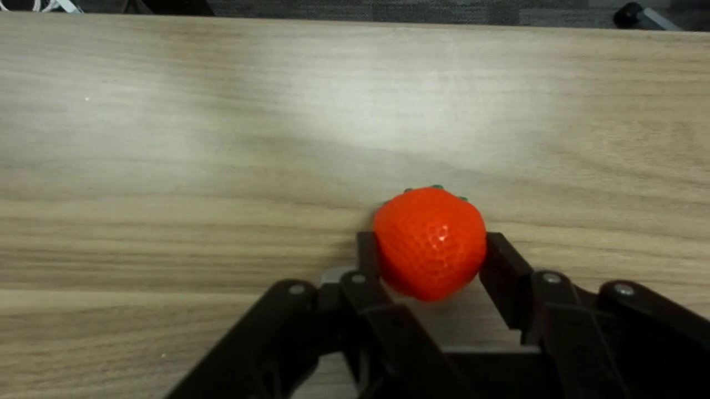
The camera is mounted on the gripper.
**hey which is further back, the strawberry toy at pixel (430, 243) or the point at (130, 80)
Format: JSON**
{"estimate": "point at (130, 80)"}

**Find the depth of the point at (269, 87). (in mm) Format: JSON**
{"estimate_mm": 186}

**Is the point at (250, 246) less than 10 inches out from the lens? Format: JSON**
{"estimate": true}

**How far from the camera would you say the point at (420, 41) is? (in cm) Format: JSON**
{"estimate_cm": 19.0}

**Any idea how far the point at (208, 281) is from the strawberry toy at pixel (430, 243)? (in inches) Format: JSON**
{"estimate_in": 4.1}

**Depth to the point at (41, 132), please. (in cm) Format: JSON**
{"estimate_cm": 17.9}

